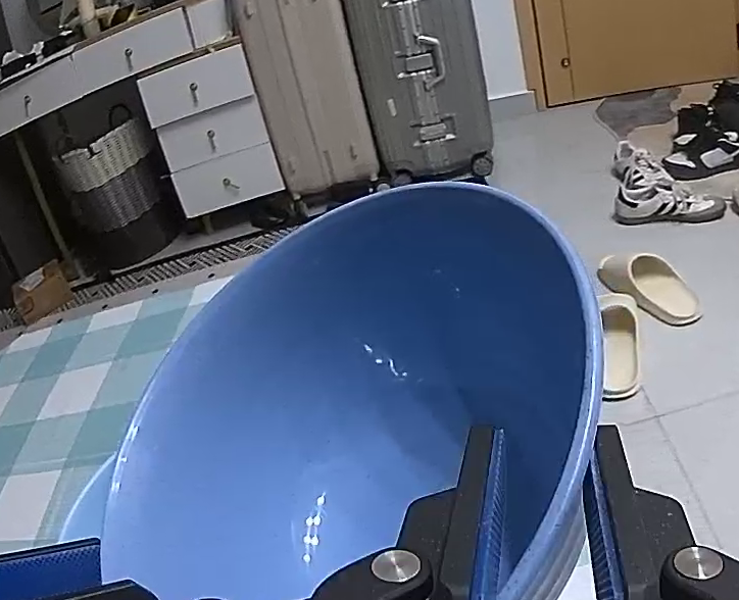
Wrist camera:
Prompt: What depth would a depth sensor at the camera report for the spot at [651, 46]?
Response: 2.31 m

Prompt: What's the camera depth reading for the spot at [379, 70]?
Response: 1.89 m

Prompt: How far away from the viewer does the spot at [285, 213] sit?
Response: 2.17 m

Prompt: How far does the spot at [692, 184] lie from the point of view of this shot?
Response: 1.61 m

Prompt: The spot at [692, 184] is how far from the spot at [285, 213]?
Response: 1.35 m

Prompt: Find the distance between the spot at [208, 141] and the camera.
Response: 2.05 m

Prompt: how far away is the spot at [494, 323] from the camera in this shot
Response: 0.19 m

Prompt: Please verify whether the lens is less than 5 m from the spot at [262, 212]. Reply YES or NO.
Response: YES

